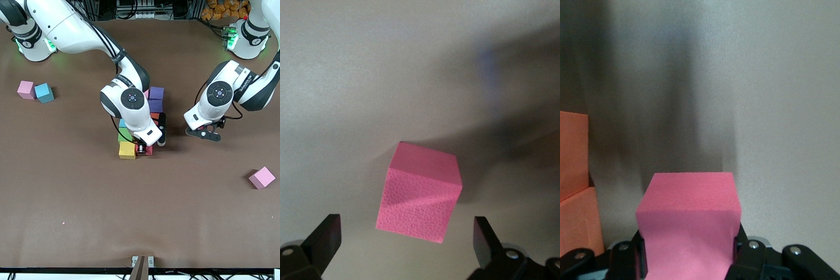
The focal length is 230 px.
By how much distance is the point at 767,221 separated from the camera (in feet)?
0.664

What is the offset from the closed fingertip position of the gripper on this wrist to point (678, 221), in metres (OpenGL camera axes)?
(-0.007, 0.017, 0.043)

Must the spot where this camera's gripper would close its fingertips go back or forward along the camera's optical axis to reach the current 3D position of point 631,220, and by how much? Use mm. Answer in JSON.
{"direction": "forward", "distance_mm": 35}

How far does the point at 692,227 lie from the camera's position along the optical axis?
0.122 meters

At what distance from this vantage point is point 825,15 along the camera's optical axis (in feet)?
0.647

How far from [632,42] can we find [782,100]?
0.459 feet

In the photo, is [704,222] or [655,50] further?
[655,50]

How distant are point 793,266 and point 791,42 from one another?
180mm

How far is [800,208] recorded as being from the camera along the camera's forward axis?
0.203m

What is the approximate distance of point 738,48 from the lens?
0.197 meters

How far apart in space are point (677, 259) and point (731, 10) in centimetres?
19.7

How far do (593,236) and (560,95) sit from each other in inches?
4.74

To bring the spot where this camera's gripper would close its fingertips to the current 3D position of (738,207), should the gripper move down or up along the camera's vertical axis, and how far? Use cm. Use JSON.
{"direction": "up", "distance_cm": 2.4}

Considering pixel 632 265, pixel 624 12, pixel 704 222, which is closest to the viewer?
pixel 632 265

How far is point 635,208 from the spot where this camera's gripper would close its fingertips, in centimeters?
6.2

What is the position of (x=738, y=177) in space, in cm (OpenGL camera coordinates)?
(3.4, -3.3, -20.0)

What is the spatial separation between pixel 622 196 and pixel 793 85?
180 mm

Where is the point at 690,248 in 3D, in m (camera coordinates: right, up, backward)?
(-0.005, -0.060, -0.125)

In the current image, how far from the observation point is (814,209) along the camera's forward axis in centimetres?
20.3

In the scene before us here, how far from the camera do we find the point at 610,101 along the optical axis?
0.641 feet

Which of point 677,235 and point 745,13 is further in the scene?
point 745,13

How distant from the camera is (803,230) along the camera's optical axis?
0.668ft

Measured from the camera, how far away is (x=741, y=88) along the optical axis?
0.198 m

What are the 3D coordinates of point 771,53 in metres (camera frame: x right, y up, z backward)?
(0.063, 0.076, -0.197)

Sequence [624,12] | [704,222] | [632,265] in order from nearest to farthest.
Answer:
[632,265], [704,222], [624,12]

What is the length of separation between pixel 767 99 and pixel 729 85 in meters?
0.036

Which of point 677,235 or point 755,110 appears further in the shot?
point 755,110
